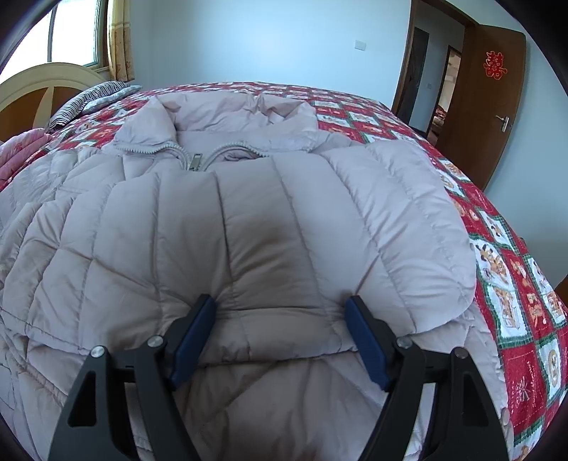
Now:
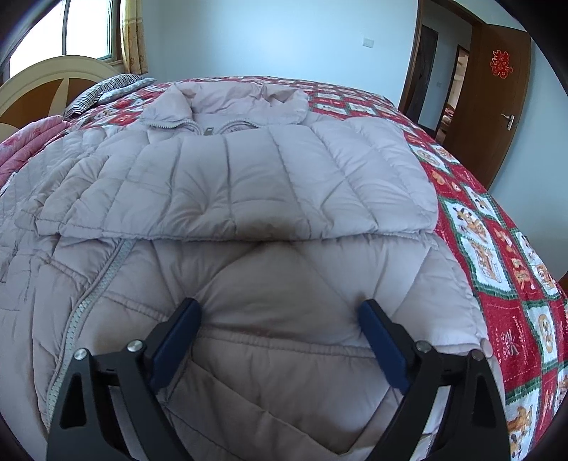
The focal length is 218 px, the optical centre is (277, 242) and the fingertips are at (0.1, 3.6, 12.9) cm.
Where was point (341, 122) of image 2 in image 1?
[364, 151]
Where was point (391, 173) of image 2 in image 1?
[434, 243]
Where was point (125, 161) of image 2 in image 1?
[88, 219]
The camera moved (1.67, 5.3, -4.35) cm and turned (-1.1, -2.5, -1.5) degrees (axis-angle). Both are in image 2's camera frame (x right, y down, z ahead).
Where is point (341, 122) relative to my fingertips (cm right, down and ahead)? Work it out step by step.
In image 1: (364, 151)
Lens distortion: large, but it has little effect on this depth
Corrected for the turn = (364, 151) rotated by (1.1, 2.5, 1.5) degrees = (379, 147)
Parallax in x = 379 − 341 = 38 px
Pixels from centre = 379 − 277 = 102 px
Depth = (focal length × move right − pixels from centre × move ahead) ÷ parallax = (218 × 1.67 − 102 × (-4.35)) ÷ 38 = (364.06 − (-443.7)) ÷ 38 = 807.76 ÷ 38 = 21.3 cm
Right of the camera ≈ 7.3 cm
Down from the camera ≈ -13.6 cm
Offset = (right, down, depth) − fingertips = (7.3, -13.6, 21.3) − (0.1, 3.6, 12.9) = (7.2, -17.2, 8.4) cm
If I closed now, would that point be between the fingertips? no
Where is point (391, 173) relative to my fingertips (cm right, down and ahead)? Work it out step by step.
In image 1: (434, 243)
Lens distortion: too large to triangulate
Estimated depth ≈ 15.6 cm
Right of the camera ≈ 9.5 cm
Down from the camera ≈ -5.7 cm
Offset = (right, down, depth) − fingertips = (9.5, -5.7, 15.6) − (0.1, 3.6, 12.9) = (9.4, -9.3, 2.7) cm
If I closed now, would that point be between the fingertips? no
